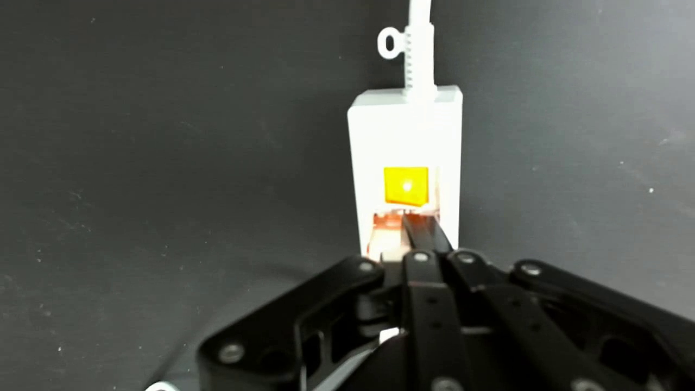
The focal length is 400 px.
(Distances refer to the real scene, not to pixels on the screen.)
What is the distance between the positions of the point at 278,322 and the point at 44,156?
290 mm

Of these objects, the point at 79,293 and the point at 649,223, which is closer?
the point at 649,223

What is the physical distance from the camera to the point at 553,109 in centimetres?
19.6

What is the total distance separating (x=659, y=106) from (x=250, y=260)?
0.26m

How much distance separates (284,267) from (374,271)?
0.580 feet

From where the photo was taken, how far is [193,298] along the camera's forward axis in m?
0.32

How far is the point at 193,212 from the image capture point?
282 mm

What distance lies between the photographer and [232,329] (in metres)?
0.09

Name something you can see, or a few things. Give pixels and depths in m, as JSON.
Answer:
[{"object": "strip", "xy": [405, 130], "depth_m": 0.177}]

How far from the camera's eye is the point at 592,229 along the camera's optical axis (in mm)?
218

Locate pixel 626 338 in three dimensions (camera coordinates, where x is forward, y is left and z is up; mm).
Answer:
(99, -69, -35)

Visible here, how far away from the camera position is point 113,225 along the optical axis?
0.30 metres

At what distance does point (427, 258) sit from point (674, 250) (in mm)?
170

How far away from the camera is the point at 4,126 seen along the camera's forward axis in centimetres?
28.7

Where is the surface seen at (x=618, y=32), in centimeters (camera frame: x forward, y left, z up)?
(17.7, -11.9, 7.3)

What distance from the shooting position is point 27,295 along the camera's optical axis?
0.37 meters

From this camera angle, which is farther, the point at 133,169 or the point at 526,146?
the point at 133,169

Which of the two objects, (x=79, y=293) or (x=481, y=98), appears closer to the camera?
(x=481, y=98)
